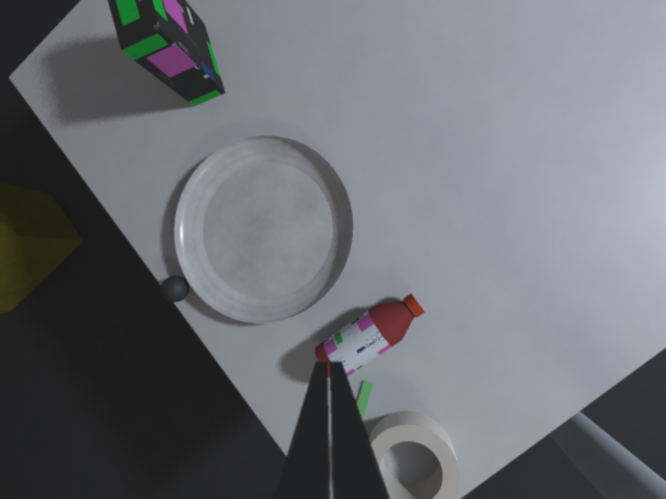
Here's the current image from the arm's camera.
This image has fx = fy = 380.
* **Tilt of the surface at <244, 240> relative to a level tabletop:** 0 deg
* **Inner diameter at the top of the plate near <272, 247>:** 27 centimetres
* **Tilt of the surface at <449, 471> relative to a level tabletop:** 1 deg
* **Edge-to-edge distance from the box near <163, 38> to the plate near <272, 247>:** 9 centimetres
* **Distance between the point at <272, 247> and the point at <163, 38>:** 29 centimetres
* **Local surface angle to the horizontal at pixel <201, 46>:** 90 deg
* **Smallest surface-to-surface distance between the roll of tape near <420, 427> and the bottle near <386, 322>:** 8 centimetres
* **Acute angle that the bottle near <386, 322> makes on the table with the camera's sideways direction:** 35 deg
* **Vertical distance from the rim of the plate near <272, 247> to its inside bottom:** 2 centimetres
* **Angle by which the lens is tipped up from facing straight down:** 11 deg
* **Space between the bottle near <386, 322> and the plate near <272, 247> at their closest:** 5 centimetres
